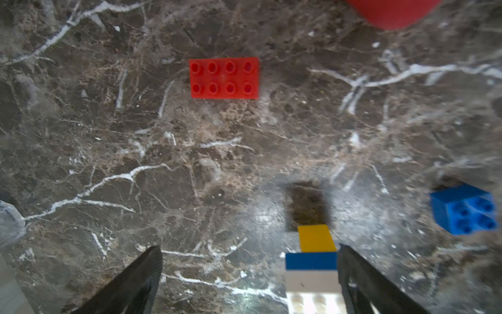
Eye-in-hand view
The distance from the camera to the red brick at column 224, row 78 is 0.158 m.
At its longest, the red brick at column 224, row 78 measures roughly 0.064 m.
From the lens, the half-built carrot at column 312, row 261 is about 0.155 m away.
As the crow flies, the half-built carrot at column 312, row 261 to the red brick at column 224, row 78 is 0.171 m.
